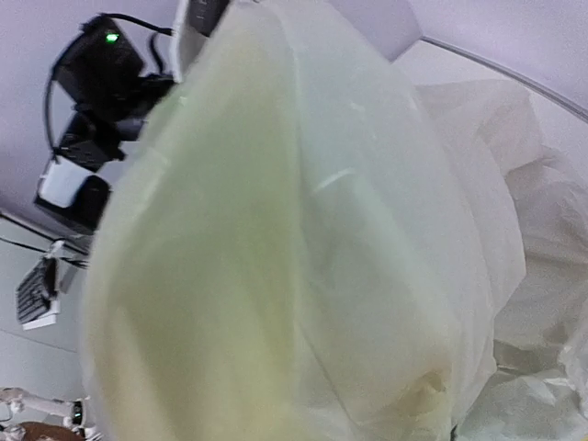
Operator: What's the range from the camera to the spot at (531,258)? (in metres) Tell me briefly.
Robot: In this image, the depth of the spot at (531,258) is roughly 0.360 metres.
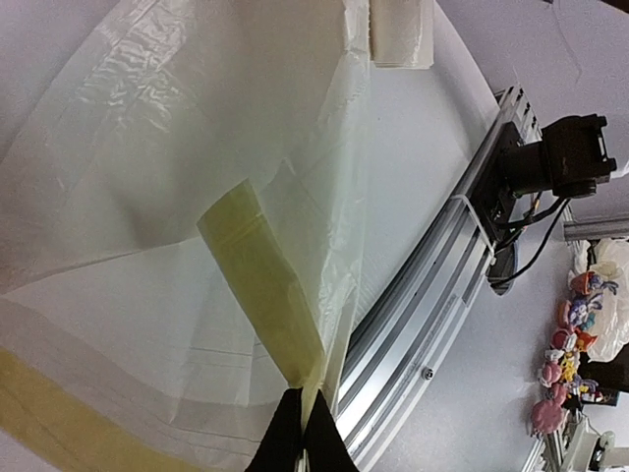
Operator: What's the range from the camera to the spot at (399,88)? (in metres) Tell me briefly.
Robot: In this image, the depth of the spot at (399,88) is roughly 0.310 metres.
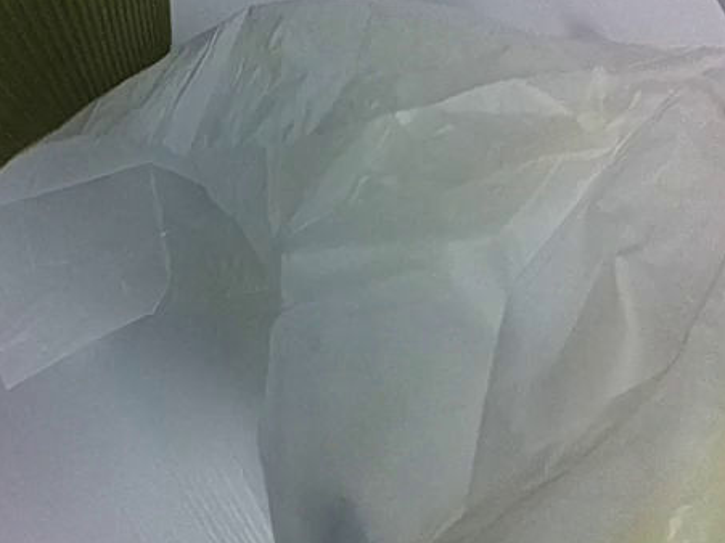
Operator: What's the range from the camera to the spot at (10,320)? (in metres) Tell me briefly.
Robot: In this image, the depth of the spot at (10,320) is roughly 0.281 metres.
